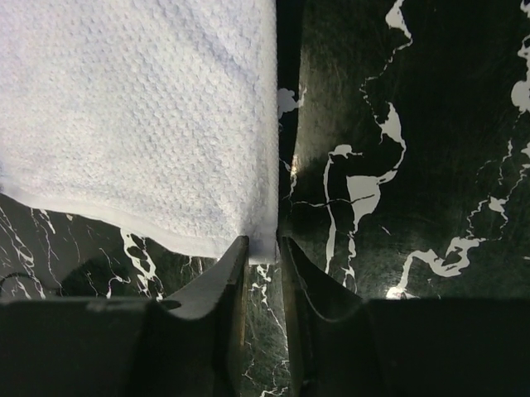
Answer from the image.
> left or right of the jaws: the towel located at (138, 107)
left
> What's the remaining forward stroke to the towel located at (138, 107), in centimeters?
5
